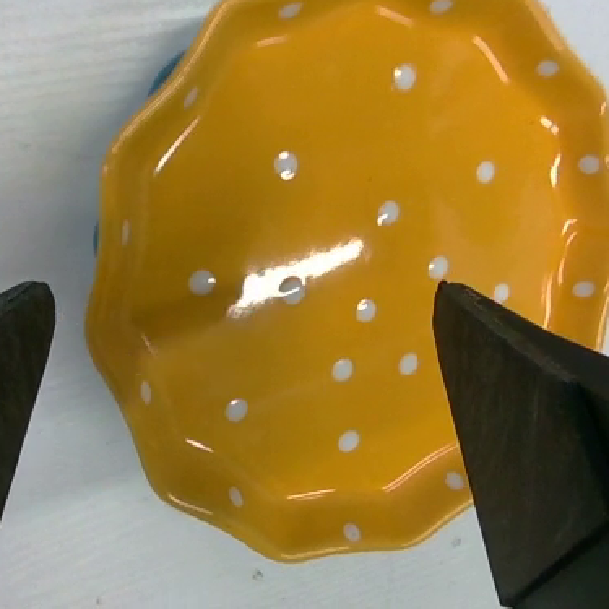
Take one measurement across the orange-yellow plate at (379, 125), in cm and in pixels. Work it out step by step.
True size ≈ 18.4 cm
Edge pixels: (152, 482), (543, 11)
Size in the image = √((543 − 152)² + (482 − 11)²) = 612 px
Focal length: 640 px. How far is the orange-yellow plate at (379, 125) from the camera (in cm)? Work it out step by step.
Distance from the camera = focal length × true size ÷ size in the image = 640 × 18.4 ÷ 612 = 19.2 cm
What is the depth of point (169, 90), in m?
0.163
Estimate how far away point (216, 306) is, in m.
0.190
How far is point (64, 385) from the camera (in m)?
0.215
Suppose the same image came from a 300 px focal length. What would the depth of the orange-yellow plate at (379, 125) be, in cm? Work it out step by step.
Distance from the camera = focal length × true size ÷ size in the image = 300 × 18.4 ÷ 612 = 9.0 cm
